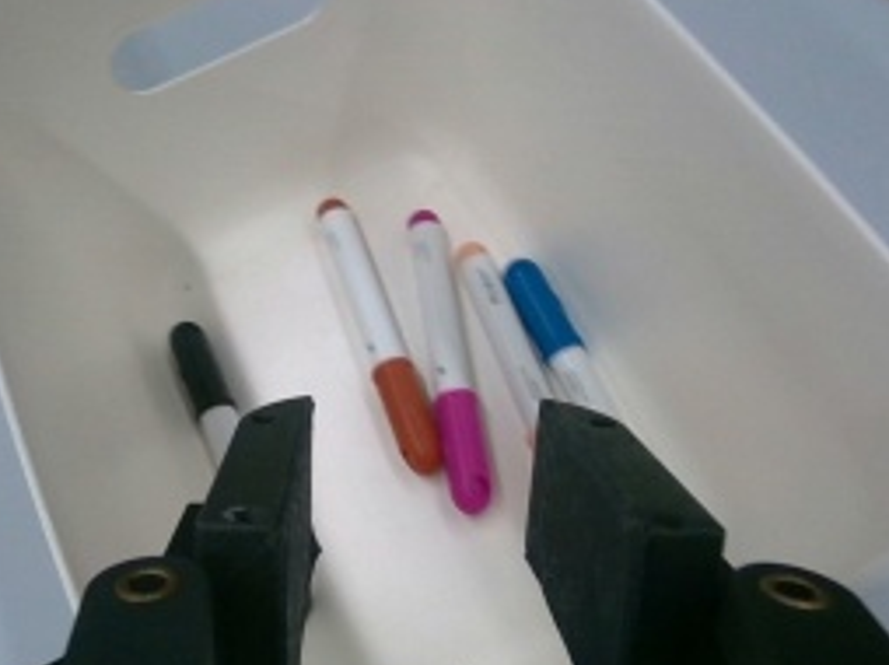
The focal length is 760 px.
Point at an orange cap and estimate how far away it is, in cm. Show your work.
Position in the image: (397, 383)
Endpoints: (390, 363), (431, 471)
Span in the image = sqrt((431 - 390)**2 + (471 - 363)**2) = 116 px
True span ~ 4.5 cm
Depth = focal length * true span / span in the image = 760 * 4.5 / 116 = 29.5 cm
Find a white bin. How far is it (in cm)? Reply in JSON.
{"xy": [516, 106], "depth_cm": 28.3}
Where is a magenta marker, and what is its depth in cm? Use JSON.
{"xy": [456, 400], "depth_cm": 28.7}
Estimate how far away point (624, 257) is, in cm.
25.9
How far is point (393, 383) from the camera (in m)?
0.294
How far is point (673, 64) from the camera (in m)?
0.191
